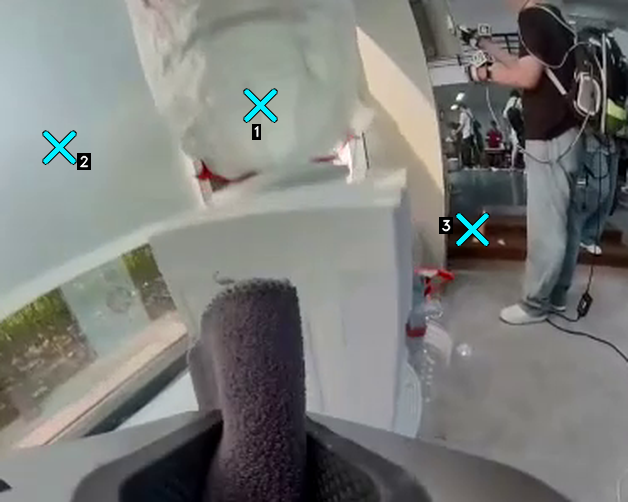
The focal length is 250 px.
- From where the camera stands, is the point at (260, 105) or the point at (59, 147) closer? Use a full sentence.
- Of the point at (59, 147) and the point at (260, 105), the one nearer the lens is the point at (260, 105).
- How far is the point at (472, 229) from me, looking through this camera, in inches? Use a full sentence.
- The point at (472, 229) has a depth from the camera of 91.2 in.
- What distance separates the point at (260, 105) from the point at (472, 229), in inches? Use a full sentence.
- The point at (472, 229) lies at a distance from the point at (260, 105) of about 102.0 in.
